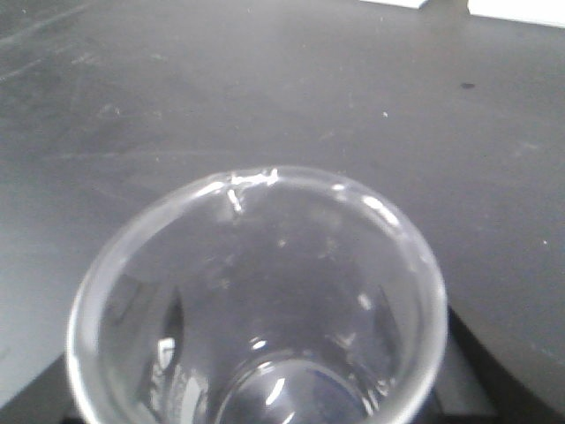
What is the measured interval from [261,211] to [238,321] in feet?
0.102

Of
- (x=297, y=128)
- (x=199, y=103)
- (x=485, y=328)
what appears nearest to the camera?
(x=485, y=328)

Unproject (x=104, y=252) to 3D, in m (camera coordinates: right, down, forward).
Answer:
(-0.074, 0.023, 0.183)

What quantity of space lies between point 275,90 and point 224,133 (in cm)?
5.5

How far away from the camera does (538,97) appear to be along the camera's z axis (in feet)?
0.815

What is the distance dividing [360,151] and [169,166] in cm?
9.9

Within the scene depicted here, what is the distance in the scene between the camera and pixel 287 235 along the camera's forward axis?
107mm

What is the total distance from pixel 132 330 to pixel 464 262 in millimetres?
130

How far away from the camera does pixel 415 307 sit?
3.28 inches

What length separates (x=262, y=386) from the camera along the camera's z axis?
0.386 ft

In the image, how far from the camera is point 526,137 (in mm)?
224

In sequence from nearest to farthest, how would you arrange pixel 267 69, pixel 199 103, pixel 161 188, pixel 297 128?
pixel 161 188 → pixel 297 128 → pixel 199 103 → pixel 267 69

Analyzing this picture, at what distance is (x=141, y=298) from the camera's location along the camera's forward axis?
0.293 feet

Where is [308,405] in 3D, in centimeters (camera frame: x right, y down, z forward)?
(0.7, 5.6, 11.8)

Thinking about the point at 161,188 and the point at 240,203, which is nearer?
the point at 240,203

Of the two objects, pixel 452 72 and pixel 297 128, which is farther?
pixel 452 72

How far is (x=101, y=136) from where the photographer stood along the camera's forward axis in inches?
9.97

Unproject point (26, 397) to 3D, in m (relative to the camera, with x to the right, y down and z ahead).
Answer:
(-0.042, 0.033, 0.072)

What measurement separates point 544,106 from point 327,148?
0.124m

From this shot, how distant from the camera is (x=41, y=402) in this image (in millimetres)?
71

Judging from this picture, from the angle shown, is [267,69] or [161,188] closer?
[161,188]

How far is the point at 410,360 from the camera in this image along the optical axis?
76mm

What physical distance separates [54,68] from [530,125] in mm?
319
